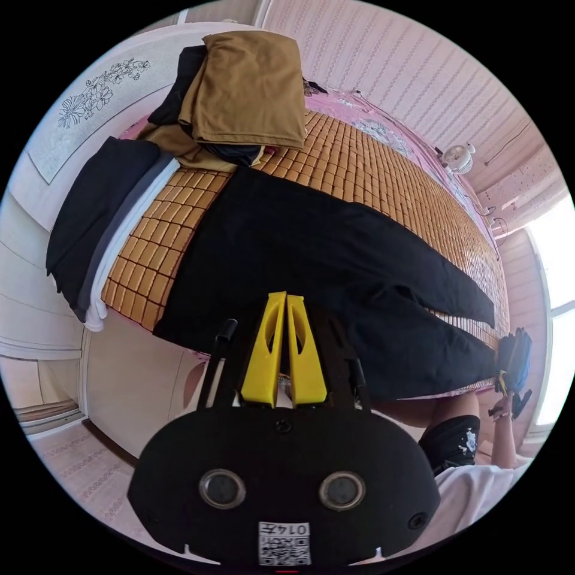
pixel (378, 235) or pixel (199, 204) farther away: Pixel (378, 235)
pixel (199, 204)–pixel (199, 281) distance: 137 mm
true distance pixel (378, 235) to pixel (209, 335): 332 mm
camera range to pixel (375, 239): 284 mm
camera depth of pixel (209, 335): 201 mm
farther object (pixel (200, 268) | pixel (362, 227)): Pixel (362, 227)
